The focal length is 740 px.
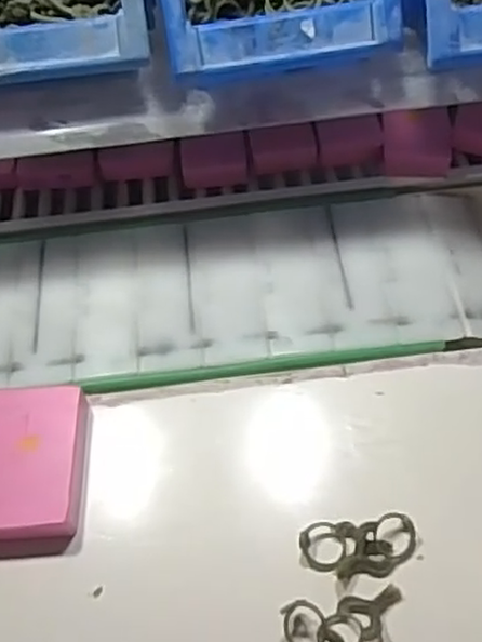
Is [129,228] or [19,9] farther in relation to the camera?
[129,228]

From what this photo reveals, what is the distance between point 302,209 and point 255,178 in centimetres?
4.3

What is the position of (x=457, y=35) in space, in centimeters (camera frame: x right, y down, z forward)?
(11.0, -14.5, 36.7)

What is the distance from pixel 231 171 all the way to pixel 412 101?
0.147 m

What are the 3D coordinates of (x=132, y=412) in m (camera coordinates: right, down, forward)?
(-0.126, 0.105, 0.866)

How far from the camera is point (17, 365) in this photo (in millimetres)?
435

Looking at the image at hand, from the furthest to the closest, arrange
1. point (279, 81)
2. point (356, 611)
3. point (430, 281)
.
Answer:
1. point (430, 281)
2. point (279, 81)
3. point (356, 611)

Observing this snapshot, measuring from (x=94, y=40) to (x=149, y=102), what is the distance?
48mm

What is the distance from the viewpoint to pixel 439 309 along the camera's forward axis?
17.31 inches

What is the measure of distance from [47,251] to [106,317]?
0.230 feet

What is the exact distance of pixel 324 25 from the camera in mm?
373

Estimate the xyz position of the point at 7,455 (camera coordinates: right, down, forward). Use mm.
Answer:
(-123, 70, 393)

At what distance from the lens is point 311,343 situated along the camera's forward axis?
0.434 m

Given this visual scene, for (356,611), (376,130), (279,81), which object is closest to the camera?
(356,611)

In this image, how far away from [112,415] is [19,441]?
0.463 metres

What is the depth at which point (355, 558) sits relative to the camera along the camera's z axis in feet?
1.209

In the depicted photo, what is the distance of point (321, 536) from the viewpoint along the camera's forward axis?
38.0 centimetres

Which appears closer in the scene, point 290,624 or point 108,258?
point 290,624

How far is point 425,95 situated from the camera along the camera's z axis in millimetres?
403

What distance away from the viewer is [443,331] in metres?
0.433

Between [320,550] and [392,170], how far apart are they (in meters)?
0.259

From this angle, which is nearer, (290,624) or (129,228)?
(290,624)

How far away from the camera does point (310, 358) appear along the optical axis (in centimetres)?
43.2
